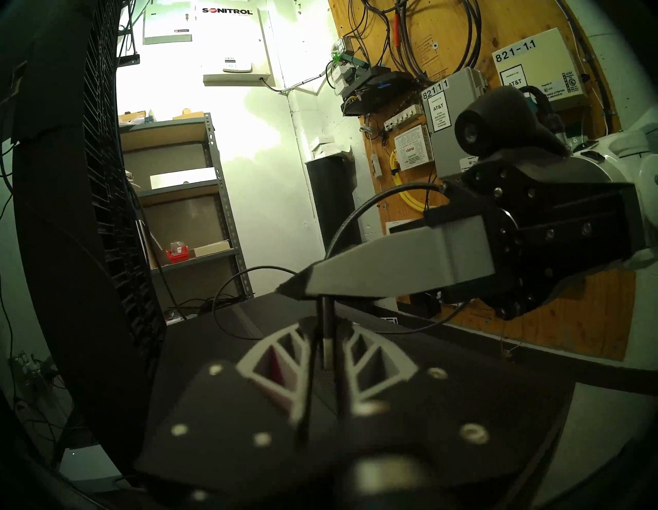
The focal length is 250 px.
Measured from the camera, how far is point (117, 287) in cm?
36.0

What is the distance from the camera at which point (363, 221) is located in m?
1.766

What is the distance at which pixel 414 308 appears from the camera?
1522 millimetres

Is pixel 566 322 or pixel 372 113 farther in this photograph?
pixel 372 113

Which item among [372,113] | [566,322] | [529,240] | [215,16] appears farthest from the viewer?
[215,16]

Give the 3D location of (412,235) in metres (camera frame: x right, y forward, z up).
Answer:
(0.033, 0.094, 0.007)

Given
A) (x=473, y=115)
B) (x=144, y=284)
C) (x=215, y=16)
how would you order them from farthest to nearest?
(x=215, y=16) → (x=144, y=284) → (x=473, y=115)

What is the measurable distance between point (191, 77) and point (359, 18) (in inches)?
43.93

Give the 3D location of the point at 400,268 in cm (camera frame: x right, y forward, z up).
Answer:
(2.8, 9.5, -0.6)

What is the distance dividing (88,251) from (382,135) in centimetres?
136.9

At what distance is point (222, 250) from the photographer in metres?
1.323

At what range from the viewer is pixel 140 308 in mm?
448

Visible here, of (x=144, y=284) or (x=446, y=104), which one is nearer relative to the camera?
(x=144, y=284)

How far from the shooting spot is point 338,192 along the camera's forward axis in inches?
66.63

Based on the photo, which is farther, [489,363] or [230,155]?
[230,155]

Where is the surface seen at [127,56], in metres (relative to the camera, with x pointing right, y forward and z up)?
(-1.254, 1.179, 1.231)

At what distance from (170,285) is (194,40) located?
1.624 m

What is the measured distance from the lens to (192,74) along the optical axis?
145.0cm

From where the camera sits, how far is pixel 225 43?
1486 millimetres

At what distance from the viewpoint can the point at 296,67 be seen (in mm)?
1763

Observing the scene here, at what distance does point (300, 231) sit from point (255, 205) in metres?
0.373

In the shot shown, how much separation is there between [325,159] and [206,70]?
3.199ft

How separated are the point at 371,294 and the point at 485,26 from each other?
47.49 inches
